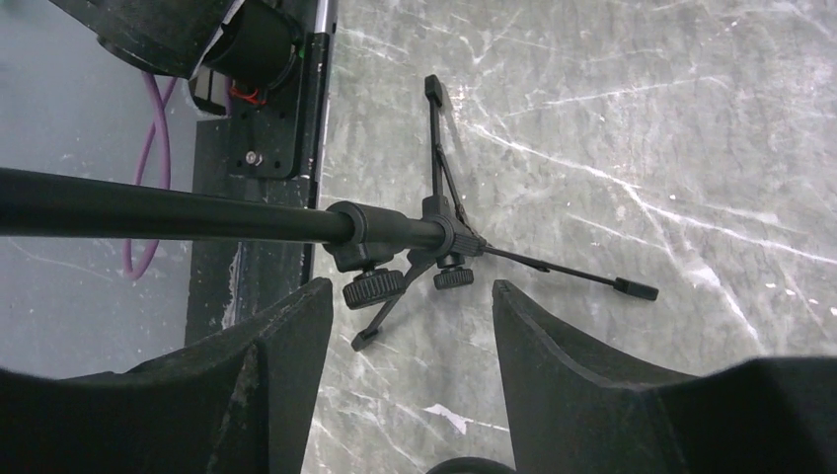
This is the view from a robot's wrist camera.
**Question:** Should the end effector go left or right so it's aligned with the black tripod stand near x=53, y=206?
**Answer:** Left

